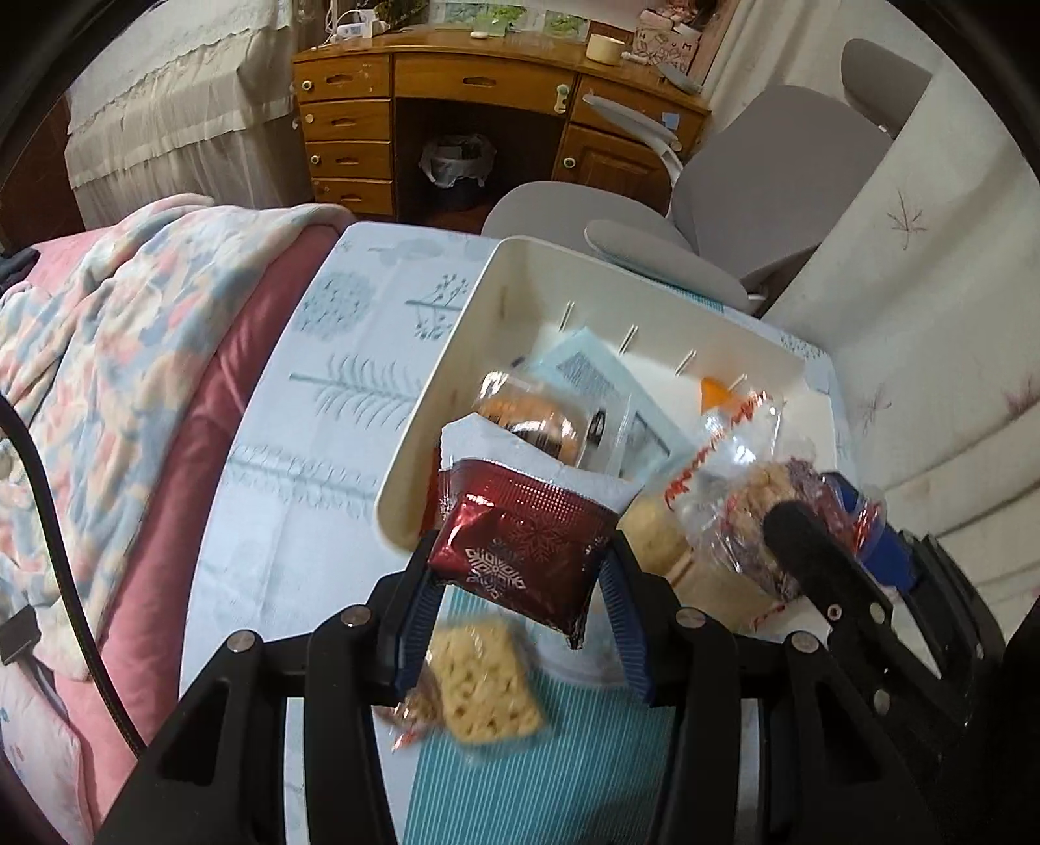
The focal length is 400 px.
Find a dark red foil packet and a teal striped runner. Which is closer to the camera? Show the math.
Dark red foil packet: at (518, 541), depth ≈ 10.0 cm
Teal striped runner: at (593, 773), depth ≈ 22.3 cm
Comparison: 10.0 < 22.3
Closer: dark red foil packet
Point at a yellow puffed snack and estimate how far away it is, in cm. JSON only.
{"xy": [489, 705], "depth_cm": 21.6}
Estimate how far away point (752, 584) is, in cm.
11.7
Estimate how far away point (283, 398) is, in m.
0.299
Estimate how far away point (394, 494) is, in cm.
21.0
